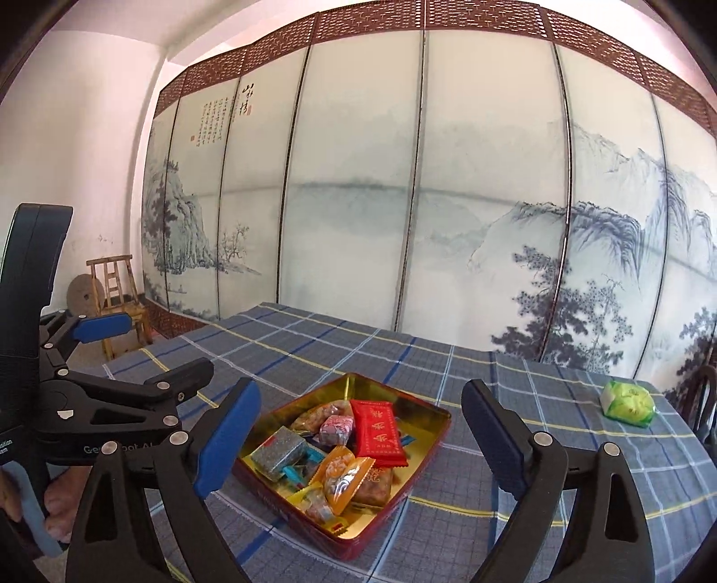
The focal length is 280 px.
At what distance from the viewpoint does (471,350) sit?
68.0 cm

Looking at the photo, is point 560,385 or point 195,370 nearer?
point 195,370

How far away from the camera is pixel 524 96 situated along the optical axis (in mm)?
577

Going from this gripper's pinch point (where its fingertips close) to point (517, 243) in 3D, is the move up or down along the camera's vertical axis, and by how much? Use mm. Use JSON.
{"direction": "up", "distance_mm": 216}

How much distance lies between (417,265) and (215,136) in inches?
49.79

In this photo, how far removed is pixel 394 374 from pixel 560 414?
1.159 feet

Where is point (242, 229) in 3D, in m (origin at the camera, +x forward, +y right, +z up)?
(1.152, -0.538, 0.340)

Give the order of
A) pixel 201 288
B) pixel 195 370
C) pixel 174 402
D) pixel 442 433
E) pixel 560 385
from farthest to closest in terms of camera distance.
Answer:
1. pixel 201 288
2. pixel 560 385
3. pixel 442 433
4. pixel 195 370
5. pixel 174 402

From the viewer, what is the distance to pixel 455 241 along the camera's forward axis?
2.594 feet

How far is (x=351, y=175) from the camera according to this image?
87.1 centimetres

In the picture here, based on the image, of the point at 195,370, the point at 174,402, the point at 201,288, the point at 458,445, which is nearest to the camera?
the point at 174,402

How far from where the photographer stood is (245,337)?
2.018 feet

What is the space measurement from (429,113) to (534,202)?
0.440 metres

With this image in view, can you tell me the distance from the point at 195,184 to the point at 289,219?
0.766 metres

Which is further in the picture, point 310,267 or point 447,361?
point 310,267

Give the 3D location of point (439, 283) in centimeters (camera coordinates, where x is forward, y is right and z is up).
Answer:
(83.8, 24.9, 6.5)

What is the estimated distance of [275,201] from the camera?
1.017 m

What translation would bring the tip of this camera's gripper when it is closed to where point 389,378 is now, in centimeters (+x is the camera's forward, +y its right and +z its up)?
(38.4, 5.6, -10.6)

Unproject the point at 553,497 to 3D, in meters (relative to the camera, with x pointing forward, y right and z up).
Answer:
(0.045, 0.051, -0.051)

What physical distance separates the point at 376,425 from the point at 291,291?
82.2 centimetres

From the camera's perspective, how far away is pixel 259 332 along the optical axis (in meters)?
0.662

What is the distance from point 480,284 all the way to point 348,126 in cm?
70.5

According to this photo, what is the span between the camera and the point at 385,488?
24.6 cm

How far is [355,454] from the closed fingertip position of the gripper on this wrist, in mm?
210

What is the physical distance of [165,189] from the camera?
4.258ft

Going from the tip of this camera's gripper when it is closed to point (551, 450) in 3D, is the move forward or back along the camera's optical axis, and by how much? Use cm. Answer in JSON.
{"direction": "back", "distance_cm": 6.6}

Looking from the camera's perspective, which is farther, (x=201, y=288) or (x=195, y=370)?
(x=201, y=288)
